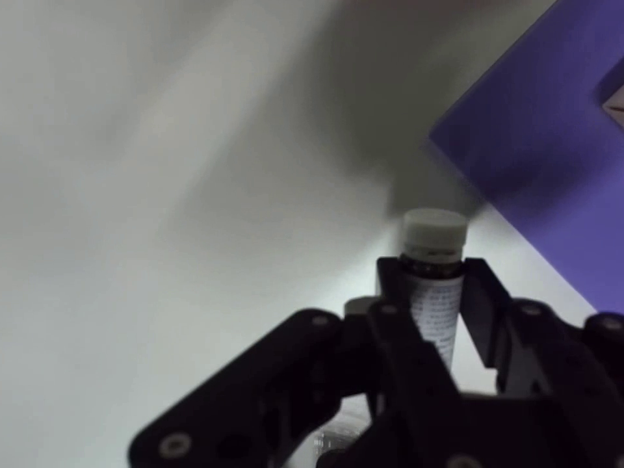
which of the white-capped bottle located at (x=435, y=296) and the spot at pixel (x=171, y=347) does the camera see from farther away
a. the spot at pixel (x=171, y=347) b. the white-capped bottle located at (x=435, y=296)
a
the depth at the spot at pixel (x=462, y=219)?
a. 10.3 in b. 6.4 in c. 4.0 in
b
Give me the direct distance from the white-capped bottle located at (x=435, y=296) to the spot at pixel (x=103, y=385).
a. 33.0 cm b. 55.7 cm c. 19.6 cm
c
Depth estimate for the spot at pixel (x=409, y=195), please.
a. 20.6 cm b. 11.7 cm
a
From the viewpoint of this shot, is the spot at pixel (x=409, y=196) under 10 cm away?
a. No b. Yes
a
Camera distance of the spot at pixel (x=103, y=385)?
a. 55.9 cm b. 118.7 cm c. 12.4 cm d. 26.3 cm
d
